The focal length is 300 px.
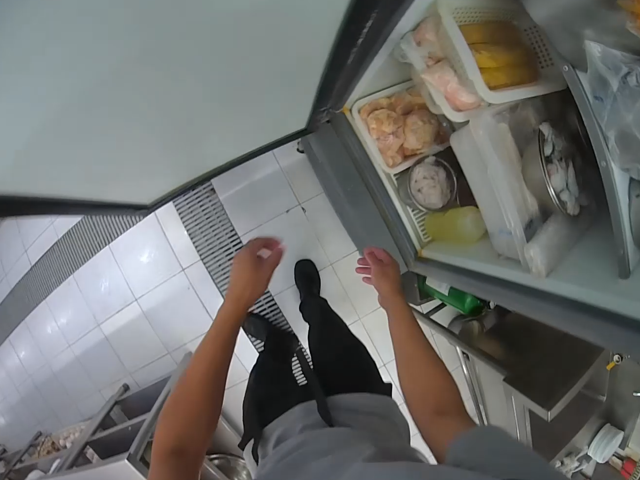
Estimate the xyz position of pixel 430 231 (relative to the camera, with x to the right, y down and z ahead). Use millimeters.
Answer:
(293, -25, 768)

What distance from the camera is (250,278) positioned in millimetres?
449

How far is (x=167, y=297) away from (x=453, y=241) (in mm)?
1179

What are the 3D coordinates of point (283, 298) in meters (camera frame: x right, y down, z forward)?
(-0.157, 0.251, 1.277)

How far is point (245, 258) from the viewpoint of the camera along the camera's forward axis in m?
0.471

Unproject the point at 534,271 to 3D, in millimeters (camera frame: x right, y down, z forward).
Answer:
(322, 43, 369)

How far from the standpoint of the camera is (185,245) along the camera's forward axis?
1.218 m

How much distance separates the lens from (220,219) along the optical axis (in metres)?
1.253

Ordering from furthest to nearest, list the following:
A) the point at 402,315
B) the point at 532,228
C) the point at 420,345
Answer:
1. the point at 402,315
2. the point at 420,345
3. the point at 532,228

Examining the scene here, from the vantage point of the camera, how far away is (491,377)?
892mm

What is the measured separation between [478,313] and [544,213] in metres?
0.608

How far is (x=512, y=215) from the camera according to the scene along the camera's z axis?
0.376 m

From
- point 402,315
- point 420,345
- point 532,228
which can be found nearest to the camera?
point 532,228

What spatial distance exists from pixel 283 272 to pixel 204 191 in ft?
1.639

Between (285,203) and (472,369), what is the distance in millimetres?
1016

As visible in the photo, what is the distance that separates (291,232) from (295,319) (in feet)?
1.229

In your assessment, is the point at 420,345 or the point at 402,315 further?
the point at 402,315

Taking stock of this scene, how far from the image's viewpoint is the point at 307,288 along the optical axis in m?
1.254

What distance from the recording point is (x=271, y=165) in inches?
49.80

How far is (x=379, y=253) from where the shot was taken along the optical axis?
0.650m

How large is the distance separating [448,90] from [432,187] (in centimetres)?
34.7
